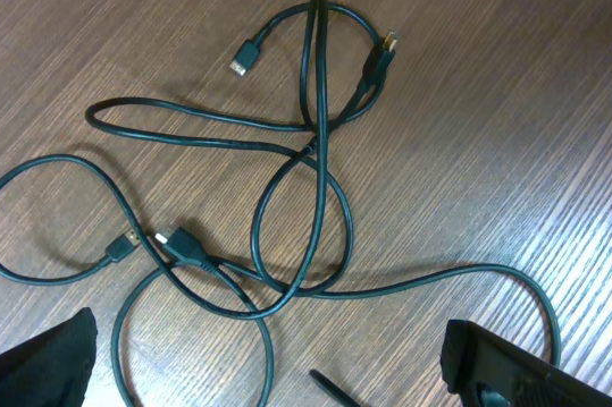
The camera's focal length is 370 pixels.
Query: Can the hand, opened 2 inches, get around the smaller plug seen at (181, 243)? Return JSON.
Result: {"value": true}
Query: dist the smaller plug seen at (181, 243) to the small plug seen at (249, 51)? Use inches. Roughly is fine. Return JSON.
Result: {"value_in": 6}
